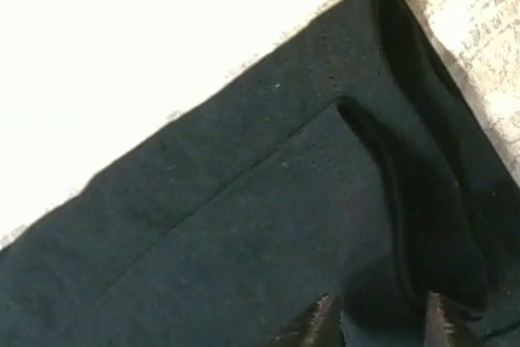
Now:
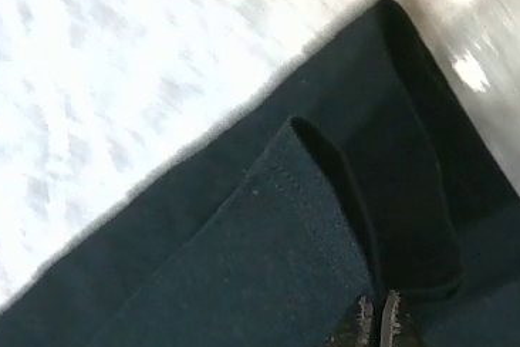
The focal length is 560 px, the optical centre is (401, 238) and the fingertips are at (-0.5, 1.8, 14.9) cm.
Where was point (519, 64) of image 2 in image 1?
out of view
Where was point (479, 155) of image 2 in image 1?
[498, 178]
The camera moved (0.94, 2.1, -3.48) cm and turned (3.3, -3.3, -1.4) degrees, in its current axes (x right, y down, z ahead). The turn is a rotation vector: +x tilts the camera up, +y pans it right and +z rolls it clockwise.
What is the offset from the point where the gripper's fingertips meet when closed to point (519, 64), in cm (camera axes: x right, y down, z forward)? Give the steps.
In image 1: out of view, so can't triangulate
Depth by eye ≈ 17.3 cm
Right of the camera = (x − centre x) × depth / focal length = (519 − 401) × 17.3 / 560 = 3.6 cm
Down from the camera = (y − centre y) × depth / focal length = (64 − 238) × 17.3 / 560 = -5.4 cm
From the fingertips = (right, down, depth) − fingertips = (3.6, -5.4, 17.3) − (-0.5, 1.8, 14.9) = (4.1, -7.2, 2.4) cm
Is that point where the fingertips would close? no
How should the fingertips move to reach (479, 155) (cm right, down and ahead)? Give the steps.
In image 1: (498, 178)
Lens distortion: small
Corrected for the turn = (498, 178) rotated by (-3.3, 3.3, 1.4) degrees = (532, 213)
Shift in y = 213 − 155 = 58 px
Pixels from centre = 213 − 238 = -25 px
Depth = (focal length × move down − pixels from centre × move ahead) / shift = (560 × 2.1 − (-25) × (-3.48)) / 58 = (1176 − 87) / 58 = 1089 / 58 = 18.8 cm
Right of the camera = (x − centre x) × depth / focal length = (479 − 401) × 18.8 / 560 = 2.6 cm
Down from the camera = (y − centre y) × depth / focal length = (155 − 238) × 18.8 / 560 = -2.8 cm
From the fingertips = (right, down, depth) − fingertips = (2.6, -2.8, 18.8) − (-0.5, 1.8, 14.9) = (3.1, -4.6, 3.9) cm
Is that point where the fingertips would close? no
